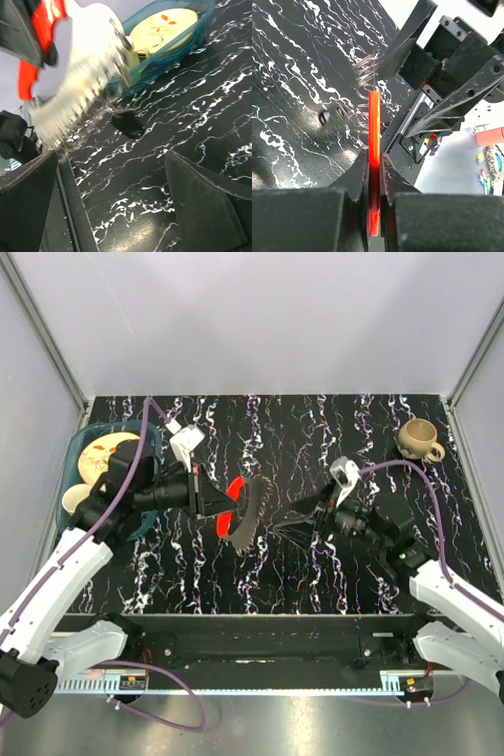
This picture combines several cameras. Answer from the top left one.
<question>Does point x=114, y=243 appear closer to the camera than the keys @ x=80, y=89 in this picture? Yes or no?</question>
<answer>no</answer>
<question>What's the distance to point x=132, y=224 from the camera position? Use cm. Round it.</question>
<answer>The camera is 35 cm from point x=132, y=224.</answer>
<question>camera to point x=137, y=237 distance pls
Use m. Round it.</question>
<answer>The depth is 0.33 m.</answer>
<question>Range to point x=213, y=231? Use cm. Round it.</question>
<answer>Depth: 8 cm.</answer>
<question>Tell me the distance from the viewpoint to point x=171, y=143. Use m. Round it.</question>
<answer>Roughly 0.42 m.</answer>
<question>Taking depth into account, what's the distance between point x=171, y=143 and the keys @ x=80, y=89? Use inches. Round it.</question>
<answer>Roughly 11 in.</answer>
